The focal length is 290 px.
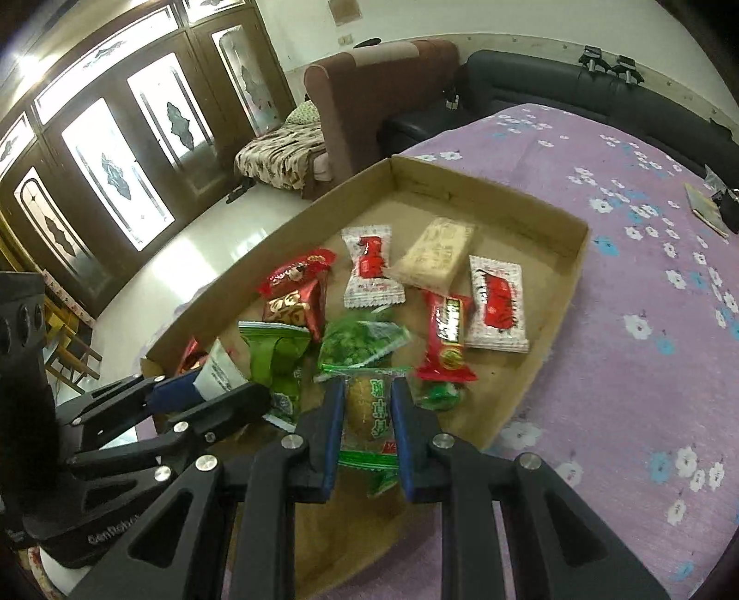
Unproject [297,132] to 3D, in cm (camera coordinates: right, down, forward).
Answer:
(-56.9, -144.7, 189.6)

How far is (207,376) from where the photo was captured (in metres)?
0.129

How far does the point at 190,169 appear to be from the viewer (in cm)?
215.2

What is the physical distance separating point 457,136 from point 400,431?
0.405 metres

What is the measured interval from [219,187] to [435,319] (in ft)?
10.065

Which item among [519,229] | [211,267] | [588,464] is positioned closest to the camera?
[588,464]

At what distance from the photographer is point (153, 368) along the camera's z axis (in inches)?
6.88

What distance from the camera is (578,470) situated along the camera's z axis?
10.4 cm

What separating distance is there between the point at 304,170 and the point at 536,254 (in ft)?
5.123

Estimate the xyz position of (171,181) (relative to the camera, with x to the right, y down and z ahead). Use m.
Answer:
(-1.931, -1.282, 2.065)

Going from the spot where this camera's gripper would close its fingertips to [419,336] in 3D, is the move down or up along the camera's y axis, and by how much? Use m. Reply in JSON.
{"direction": "up", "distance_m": 0.021}

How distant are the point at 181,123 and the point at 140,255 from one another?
53.84 inches

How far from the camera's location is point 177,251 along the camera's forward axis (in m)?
2.092

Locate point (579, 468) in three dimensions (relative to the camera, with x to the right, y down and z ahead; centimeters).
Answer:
(11.5, 8.5, 10.4)

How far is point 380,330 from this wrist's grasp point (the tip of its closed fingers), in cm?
3.1

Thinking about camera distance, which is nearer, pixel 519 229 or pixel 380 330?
pixel 380 330

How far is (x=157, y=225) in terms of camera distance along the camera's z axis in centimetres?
218.0

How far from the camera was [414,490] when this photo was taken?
64mm

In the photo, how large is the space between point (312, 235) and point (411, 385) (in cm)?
16.1

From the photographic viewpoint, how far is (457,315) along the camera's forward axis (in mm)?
158

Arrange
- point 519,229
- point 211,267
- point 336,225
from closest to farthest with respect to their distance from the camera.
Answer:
point 519,229, point 336,225, point 211,267

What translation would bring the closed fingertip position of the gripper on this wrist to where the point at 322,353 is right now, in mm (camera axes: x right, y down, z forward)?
(-24, -16, 10)

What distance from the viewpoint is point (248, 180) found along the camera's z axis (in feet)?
7.717

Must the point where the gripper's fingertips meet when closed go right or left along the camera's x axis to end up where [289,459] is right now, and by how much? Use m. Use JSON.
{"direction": "left", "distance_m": 0.024}

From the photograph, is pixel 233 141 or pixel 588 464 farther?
pixel 233 141

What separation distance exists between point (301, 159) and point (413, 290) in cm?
157.7

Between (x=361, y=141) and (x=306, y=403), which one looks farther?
(x=361, y=141)
